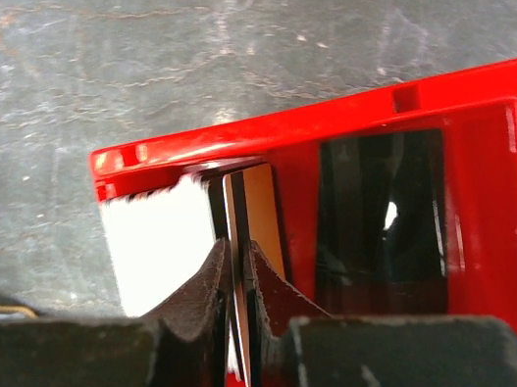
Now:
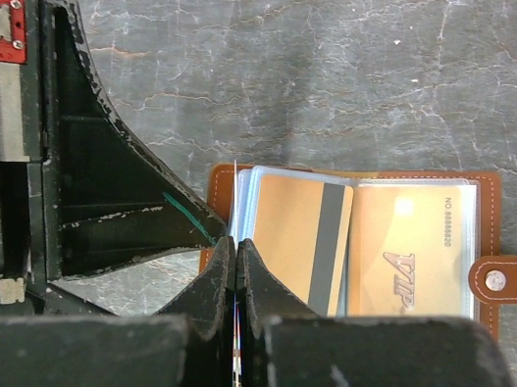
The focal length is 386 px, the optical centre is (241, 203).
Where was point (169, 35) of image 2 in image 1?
out of view
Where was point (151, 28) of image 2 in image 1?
out of view
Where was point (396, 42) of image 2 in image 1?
[25, 178]
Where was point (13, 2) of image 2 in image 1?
out of view
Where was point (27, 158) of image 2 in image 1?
out of view
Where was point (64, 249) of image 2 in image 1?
out of view
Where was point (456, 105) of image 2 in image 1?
[68, 242]
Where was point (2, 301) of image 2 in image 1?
out of view
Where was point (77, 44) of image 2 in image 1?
out of view
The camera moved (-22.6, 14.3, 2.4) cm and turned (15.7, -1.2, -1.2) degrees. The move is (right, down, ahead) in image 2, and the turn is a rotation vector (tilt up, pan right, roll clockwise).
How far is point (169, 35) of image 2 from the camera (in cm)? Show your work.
Same point in image 1: out of view, so can't triangulate
Depth ≈ 27.3 cm
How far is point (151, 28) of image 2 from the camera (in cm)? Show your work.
Same point in image 1: out of view, so can't triangulate
Depth ≈ 27.8 cm
